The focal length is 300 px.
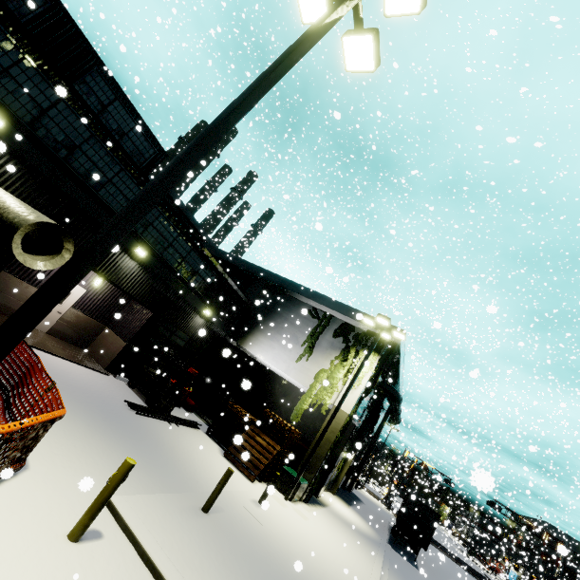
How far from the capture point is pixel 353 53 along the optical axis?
615 cm

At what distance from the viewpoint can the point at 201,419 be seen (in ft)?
61.6

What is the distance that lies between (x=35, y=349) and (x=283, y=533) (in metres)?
11.1

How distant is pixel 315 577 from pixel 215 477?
4610mm

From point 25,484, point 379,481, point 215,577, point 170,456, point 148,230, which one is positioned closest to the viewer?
point 25,484

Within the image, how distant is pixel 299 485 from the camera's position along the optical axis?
14257 millimetres

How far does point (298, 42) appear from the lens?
15.7 ft

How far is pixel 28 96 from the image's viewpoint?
9.44 metres

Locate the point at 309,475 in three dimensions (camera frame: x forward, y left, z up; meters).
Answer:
(15.66, -1.05, -9.64)

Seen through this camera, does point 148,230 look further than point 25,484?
Yes

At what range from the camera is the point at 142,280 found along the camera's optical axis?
14.5m

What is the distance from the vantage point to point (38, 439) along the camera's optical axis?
5.32m

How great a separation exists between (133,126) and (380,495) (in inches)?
2526

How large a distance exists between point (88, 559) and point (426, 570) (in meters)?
26.7

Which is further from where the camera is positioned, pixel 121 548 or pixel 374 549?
pixel 374 549

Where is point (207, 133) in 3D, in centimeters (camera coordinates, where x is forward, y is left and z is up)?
(407, 109, 207)

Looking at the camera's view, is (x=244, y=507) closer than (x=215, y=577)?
No

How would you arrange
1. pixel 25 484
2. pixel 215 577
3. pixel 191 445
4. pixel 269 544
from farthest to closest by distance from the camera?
pixel 191 445 > pixel 269 544 > pixel 215 577 > pixel 25 484

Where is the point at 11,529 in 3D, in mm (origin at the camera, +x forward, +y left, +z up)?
(4346, 3969, -3424)

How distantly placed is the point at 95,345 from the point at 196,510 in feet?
36.8

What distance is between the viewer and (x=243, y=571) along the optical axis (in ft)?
21.9

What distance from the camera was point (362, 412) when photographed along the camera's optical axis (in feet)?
75.9

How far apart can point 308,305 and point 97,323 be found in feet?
41.8
